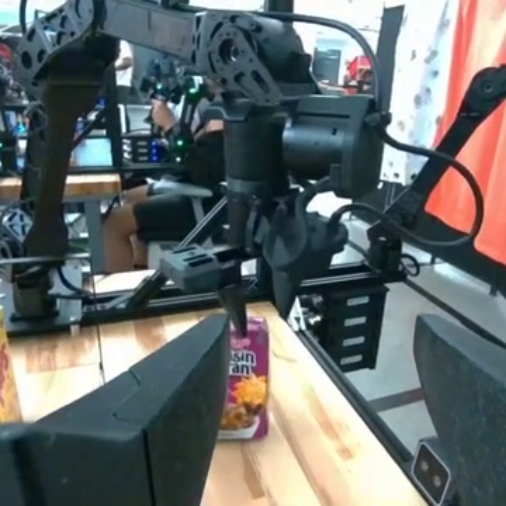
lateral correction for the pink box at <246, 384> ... left
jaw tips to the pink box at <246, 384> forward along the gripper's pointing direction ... 29.4cm
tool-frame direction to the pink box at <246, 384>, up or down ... down
